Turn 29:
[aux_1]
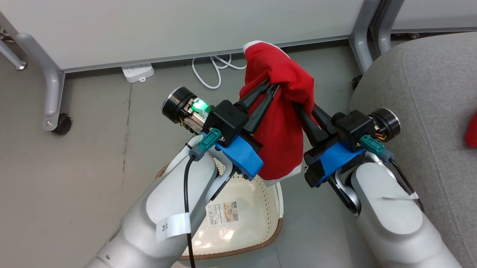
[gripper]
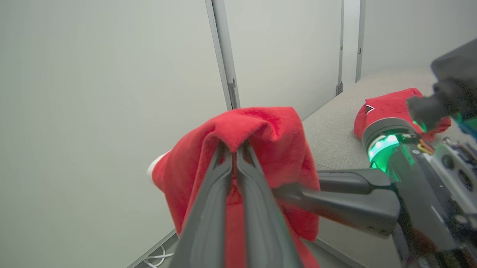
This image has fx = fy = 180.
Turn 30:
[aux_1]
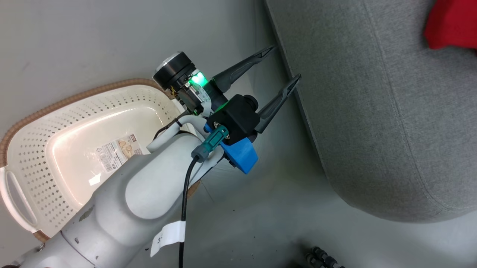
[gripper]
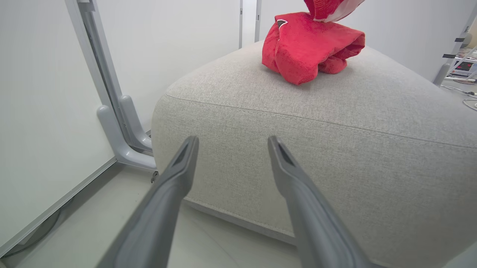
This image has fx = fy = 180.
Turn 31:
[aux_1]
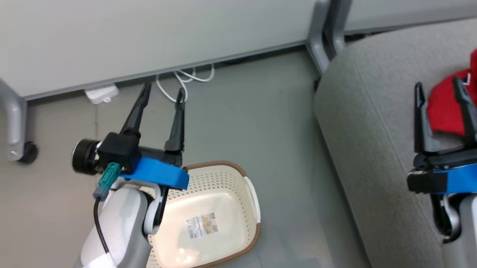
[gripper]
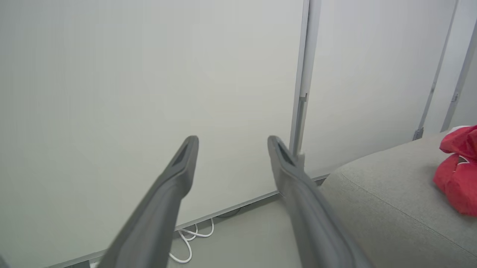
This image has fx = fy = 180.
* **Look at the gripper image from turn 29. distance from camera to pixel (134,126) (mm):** 484
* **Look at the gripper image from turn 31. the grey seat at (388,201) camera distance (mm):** 380
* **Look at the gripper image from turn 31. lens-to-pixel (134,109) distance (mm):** 466
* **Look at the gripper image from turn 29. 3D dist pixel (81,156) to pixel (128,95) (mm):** 178
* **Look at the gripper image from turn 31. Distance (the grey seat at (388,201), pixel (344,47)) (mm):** 592
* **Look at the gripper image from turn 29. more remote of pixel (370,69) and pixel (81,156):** pixel (370,69)
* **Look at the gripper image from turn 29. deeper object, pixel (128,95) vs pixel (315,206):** pixel (128,95)
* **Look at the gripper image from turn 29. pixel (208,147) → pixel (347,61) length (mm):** 1618
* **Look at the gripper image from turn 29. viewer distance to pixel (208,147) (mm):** 96
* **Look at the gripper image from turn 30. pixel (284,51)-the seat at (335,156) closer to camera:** seat at (335,156)
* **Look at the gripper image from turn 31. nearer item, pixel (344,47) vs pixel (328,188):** pixel (328,188)
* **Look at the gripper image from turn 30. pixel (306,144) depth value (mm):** 237
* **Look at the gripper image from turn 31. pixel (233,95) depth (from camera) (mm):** 576
